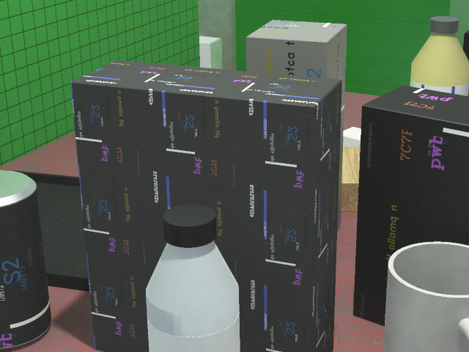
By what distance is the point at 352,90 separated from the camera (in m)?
2.868

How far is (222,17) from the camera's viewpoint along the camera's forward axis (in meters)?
3.955

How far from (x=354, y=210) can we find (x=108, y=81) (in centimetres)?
37.5

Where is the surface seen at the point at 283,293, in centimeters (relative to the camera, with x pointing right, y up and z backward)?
(3.2, -7.7, -55.0)

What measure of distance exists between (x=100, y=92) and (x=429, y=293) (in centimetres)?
24.2

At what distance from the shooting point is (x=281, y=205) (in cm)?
52.8

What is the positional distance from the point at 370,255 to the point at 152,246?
172 mm

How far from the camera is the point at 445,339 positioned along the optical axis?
510 mm

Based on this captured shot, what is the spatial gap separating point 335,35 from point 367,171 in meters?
0.145

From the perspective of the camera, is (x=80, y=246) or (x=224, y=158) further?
(x=80, y=246)

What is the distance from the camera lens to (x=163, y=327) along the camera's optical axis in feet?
1.573

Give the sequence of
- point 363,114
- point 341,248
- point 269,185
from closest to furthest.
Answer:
point 269,185 → point 363,114 → point 341,248

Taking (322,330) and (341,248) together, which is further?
(341,248)

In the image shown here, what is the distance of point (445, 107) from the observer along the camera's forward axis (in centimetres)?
59.5

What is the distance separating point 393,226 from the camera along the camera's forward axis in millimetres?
620

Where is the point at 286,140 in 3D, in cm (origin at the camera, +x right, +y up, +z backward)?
(3.2, 2.1, -51.0)

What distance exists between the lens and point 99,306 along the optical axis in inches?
24.17
